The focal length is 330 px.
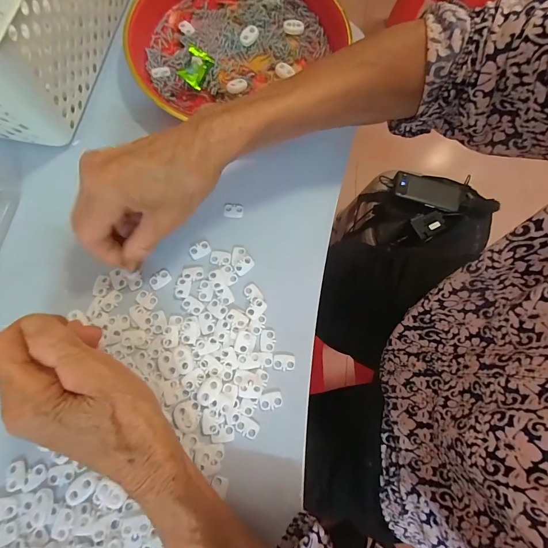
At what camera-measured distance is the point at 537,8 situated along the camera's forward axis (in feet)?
0.687

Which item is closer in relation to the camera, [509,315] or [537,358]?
[537,358]

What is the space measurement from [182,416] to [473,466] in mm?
221

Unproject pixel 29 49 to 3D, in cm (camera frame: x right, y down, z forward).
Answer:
(-17.6, -16.1, 23.4)

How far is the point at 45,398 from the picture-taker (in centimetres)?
17.3

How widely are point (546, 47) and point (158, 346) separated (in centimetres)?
33.8

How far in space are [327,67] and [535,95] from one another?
14.2 centimetres

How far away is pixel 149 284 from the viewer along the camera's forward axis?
281 mm

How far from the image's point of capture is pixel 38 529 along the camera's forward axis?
0.225 metres

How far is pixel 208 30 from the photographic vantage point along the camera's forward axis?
356 millimetres

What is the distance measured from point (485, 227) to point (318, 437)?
59.4 cm

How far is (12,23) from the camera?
0.717 feet

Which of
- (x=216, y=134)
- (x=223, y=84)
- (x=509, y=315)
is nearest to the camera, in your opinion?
(x=216, y=134)

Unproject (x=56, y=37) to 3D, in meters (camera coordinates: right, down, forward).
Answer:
(-0.175, -0.191, 0.263)

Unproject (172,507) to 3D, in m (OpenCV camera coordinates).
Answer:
(-0.057, 0.132, 0.184)

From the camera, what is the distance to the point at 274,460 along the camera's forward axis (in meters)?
0.248

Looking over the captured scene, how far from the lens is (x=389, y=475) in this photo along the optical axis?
1.204 ft

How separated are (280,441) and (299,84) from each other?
26.6 cm

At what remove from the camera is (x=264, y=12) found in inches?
14.11

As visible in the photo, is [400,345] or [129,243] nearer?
[129,243]

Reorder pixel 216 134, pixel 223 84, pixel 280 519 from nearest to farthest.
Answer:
pixel 216 134
pixel 280 519
pixel 223 84

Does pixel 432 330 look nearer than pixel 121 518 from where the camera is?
No

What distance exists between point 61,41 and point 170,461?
333 millimetres
